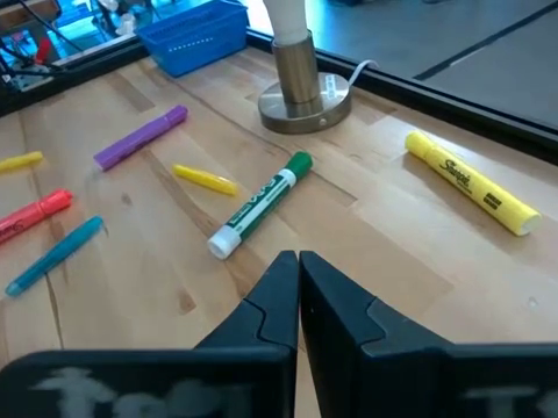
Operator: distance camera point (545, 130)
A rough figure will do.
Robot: About 295 millimetres
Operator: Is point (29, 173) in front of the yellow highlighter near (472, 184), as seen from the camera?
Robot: No
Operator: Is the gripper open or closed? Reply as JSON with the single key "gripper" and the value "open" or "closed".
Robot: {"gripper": "closed"}
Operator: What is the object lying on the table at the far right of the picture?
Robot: It is a yellow Sharpie highlighter.
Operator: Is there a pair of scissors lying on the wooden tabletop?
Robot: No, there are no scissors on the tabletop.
